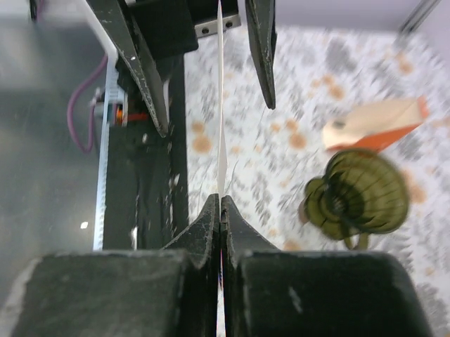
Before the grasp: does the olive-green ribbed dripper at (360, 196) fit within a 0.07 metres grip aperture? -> no
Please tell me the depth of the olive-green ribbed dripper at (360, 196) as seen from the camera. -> 37 centimetres
